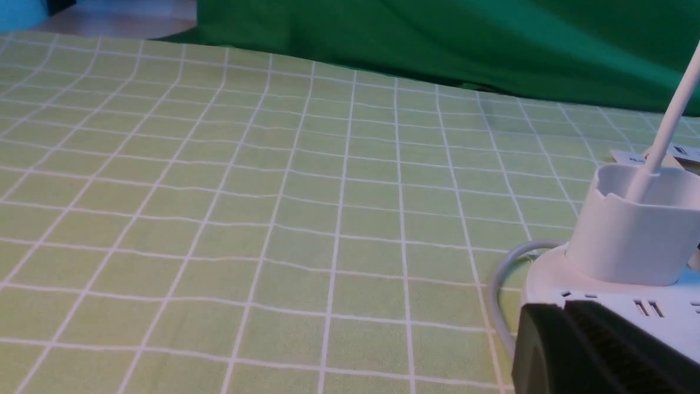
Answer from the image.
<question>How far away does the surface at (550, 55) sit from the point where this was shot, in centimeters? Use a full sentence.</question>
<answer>In this image, the depth of the surface at (550, 55) is roughly 60.7 cm.</answer>
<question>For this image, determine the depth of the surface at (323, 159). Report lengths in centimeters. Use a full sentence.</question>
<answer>From the viewpoint of this photo, the surface at (323, 159) is 47.8 cm away.</answer>
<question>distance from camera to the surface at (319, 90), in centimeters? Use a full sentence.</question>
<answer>The surface at (319, 90) lies at roughly 60.6 cm from the camera.</answer>
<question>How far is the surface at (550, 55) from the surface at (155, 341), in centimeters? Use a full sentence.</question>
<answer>The surface at (155, 341) lies at a distance from the surface at (550, 55) of about 51.7 cm.</answer>
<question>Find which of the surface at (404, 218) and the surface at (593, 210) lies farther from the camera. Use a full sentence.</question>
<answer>Looking at the surface at (404, 218) and the surface at (593, 210), the one further back is the surface at (404, 218).</answer>
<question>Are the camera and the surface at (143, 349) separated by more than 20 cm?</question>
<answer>yes</answer>
